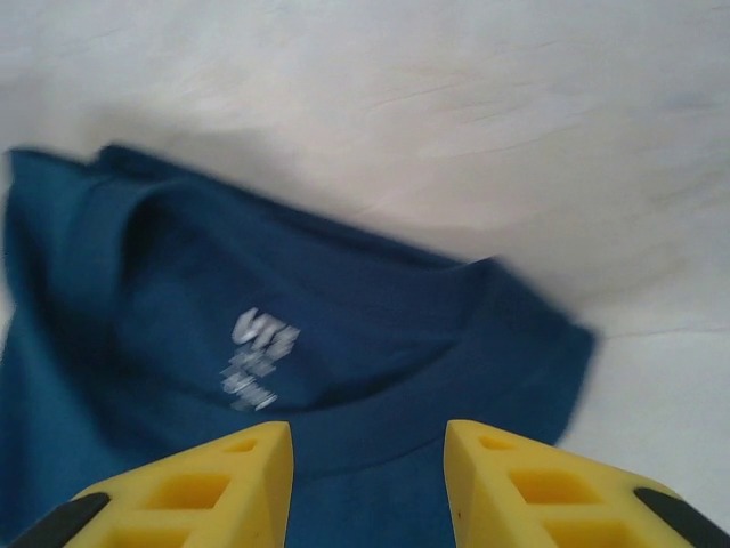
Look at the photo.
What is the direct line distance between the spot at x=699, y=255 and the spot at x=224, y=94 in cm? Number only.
20.5
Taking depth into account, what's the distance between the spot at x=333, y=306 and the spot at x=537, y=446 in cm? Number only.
10.9
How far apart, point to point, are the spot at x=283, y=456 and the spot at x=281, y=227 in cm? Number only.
11.2
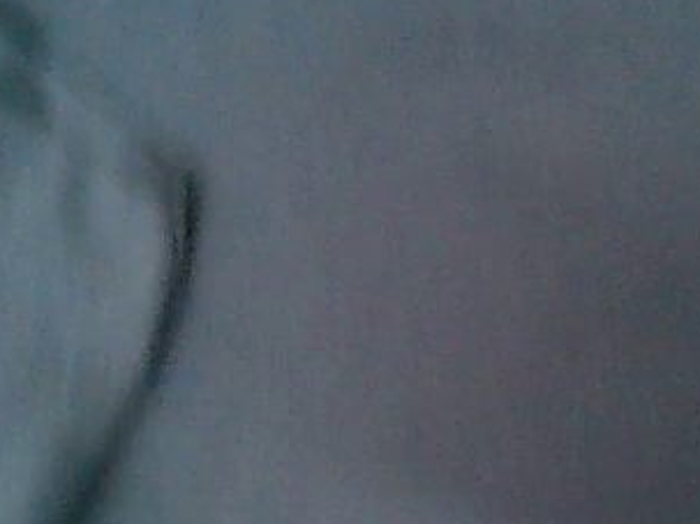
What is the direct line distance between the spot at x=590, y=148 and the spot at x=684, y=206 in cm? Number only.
1.7
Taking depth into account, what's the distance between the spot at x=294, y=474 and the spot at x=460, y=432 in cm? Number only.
2.9
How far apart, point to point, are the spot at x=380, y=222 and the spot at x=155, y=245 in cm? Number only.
4.1
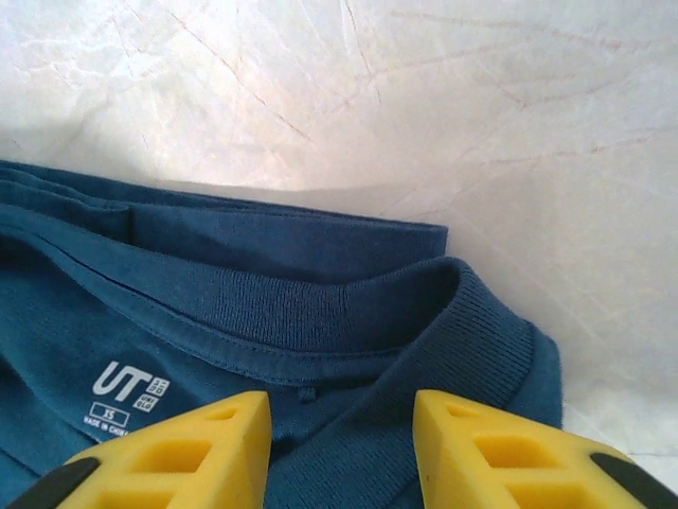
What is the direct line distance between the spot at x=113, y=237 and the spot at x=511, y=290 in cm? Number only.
12.4
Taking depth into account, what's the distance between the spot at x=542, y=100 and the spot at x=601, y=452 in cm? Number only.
7.9
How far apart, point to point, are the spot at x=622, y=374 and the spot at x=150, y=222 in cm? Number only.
14.0
